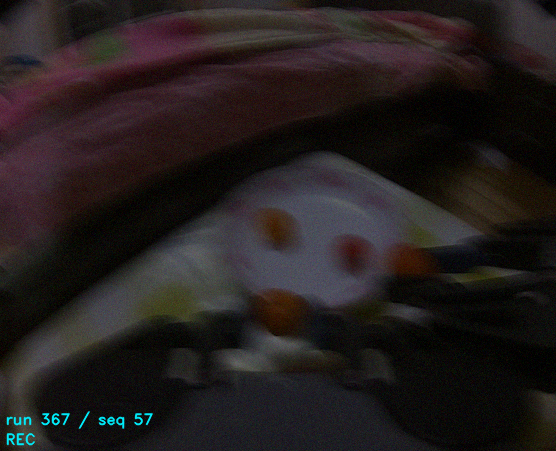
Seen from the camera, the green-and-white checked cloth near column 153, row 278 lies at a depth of 10 inches.
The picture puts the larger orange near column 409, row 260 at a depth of 6 inches.
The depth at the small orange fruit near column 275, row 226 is 10 inches.
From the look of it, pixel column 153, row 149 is 9 inches from the camera.
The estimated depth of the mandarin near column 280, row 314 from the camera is 5 inches.
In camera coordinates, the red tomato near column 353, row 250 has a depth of 9 inches.
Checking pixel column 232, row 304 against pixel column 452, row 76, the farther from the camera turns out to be pixel column 452, row 76.
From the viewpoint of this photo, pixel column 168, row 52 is 9 inches away.
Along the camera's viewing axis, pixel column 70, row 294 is 9 inches out.
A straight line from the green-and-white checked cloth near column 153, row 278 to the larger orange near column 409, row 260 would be 10 inches long.
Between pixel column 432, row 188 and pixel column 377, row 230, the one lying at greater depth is pixel column 432, row 188.
